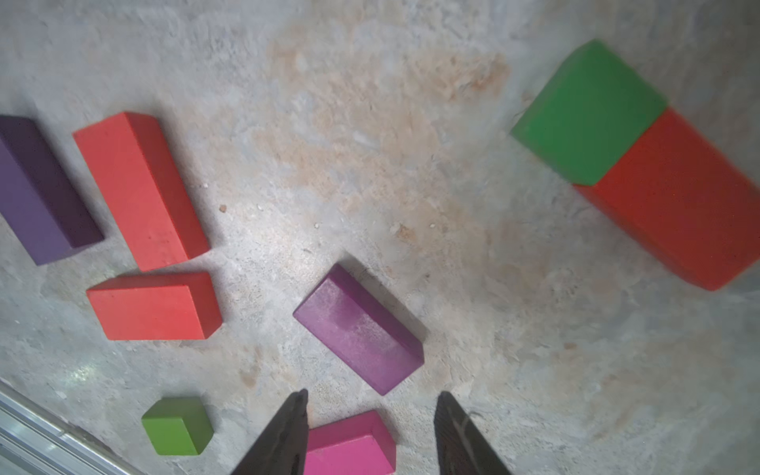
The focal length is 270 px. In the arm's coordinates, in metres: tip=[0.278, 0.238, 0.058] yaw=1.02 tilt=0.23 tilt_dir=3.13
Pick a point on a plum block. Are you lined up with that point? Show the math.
Plum block: at (357, 329)
Where the gripper would land: (379, 345)
Error right in the picture: about -0.011 m
Error up in the picture: about 0.008 m
Picture right, in the arm's axes = (cos(yaw), sin(yaw)) = (cos(1.02), sin(1.02)) = (0.523, 0.852)
Picture up, in the arm's axes = (-sin(yaw), cos(yaw)) = (-0.852, 0.523)
Move = error right * picture right + error up * picture up = -0.011 * (0.523, 0.852) + 0.008 * (-0.852, 0.523) = (-0.013, -0.005) m
Target = tip + move = (0.278, 0.238) + (-0.013, -0.005) = (0.265, 0.233) m
Distance to move = sqrt((-0.013)^2 + (-0.005)^2) = 0.014 m
Lined up (within 0.02 m)? 0.014 < 0.02, so yes
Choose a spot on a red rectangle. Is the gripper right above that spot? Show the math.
Red rectangle: at (677, 196)
Where the gripper would land: (379, 345)
Error right in the picture: about 0.102 m
Error up in the picture: about 0.066 m
Picture right, in the arm's axes = (cos(yaw), sin(yaw)) = (cos(1.02), sin(1.02)) = (0.523, 0.852)
Picture up, in the arm's axes = (-sin(yaw), cos(yaw)) = (-0.852, 0.523)
Move = error right * picture right + error up * picture up = 0.102 * (0.523, 0.852) + 0.066 * (-0.852, 0.523) = (-0.003, 0.121) m
Target = tip + move = (0.278, 0.238) + (-0.003, 0.121) = (0.275, 0.359) m
Distance to move = sqrt((-0.003)^2 + 0.121^2) = 0.121 m
Lined up (within 0.02 m)? 0.121 >= 0.02, so no
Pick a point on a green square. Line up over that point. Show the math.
Green square: at (592, 111)
Where the gripper would land: (379, 345)
Error right in the picture: about 0.070 m
Error up in the picture: about 0.092 m
Picture right, in the arm's axes = (cos(yaw), sin(yaw)) = (cos(1.02), sin(1.02)) = (0.523, 0.852)
Picture up, in the arm's axes = (-sin(yaw), cos(yaw)) = (-0.852, 0.523)
Move = error right * picture right + error up * picture up = 0.070 * (0.523, 0.852) + 0.092 * (-0.852, 0.523) = (-0.042, 0.108) m
Target = tip + move = (0.278, 0.238) + (-0.042, 0.108) = (0.236, 0.346) m
Distance to move = sqrt((-0.042)^2 + 0.108^2) = 0.116 m
Lined up before moving (within 0.02 m)? 0.116 >= 0.02, so no
